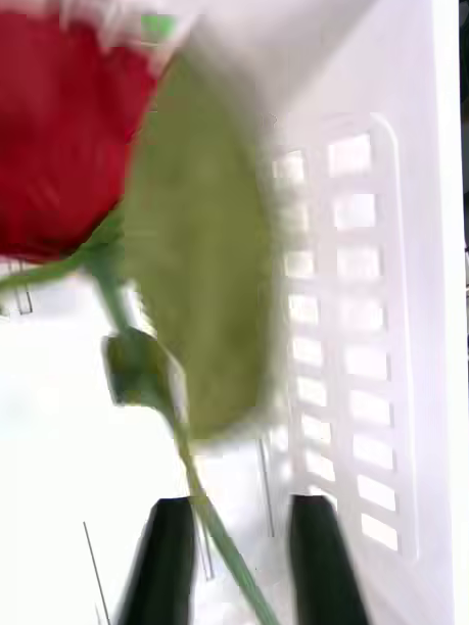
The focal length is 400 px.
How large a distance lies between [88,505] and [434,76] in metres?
0.241

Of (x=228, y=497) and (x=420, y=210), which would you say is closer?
(x=420, y=210)

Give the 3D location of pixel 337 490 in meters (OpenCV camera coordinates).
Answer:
(0.062, 0.107, 0.241)

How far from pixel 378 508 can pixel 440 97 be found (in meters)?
0.204

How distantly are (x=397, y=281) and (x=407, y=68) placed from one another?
0.087 m

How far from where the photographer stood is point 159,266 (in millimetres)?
152

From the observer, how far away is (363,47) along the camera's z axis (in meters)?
0.168

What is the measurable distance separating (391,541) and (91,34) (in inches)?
11.16

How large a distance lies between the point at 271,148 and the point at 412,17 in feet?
0.278

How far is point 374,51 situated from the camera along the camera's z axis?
0.165m

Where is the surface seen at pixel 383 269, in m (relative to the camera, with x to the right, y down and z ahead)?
(0.069, -0.020, 0.187)

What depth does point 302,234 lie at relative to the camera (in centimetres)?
21.6

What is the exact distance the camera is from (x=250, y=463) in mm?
245

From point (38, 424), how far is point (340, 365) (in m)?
0.153

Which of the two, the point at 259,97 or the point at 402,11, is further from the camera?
the point at 259,97

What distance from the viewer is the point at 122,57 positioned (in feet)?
0.545

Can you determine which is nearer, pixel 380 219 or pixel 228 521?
pixel 380 219

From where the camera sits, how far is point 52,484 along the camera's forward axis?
0.607 ft

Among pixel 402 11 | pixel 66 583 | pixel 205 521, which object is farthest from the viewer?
pixel 205 521

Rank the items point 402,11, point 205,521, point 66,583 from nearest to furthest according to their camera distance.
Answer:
point 402,11 → point 66,583 → point 205,521

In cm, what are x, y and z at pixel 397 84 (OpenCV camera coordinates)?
(6.7, -9.3, 16.2)

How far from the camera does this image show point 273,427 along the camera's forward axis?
250 mm

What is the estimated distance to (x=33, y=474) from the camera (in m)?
0.180
